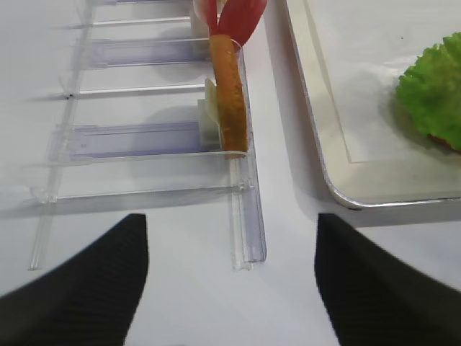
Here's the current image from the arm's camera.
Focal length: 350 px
How much should the claw move across and up or down to aim at the lettuce at [436, 89] (centimetres)? -> Move 15.4 centimeters right and 1.9 centimeters up to align with the lettuce at [436, 89].
What distance separates the lettuce at [436, 89] from the camera (centimetres)? -> Close to 26.7 centimeters.
